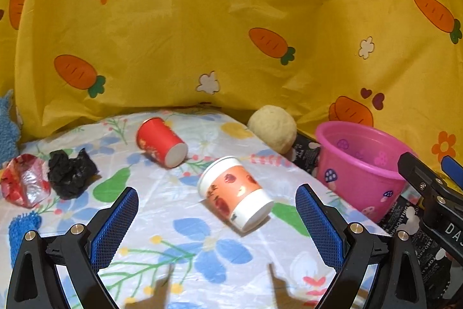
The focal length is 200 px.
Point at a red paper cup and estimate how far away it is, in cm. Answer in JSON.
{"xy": [161, 141], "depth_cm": 32.4}
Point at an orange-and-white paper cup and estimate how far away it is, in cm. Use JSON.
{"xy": [235, 191], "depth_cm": 21.5}
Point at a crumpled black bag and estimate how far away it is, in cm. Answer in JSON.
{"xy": [70, 169], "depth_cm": 23.7}
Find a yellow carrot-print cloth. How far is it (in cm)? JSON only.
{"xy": [219, 26], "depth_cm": 46.0}
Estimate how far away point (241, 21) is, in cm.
50.0
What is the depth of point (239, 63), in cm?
53.7
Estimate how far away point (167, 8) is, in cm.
33.8
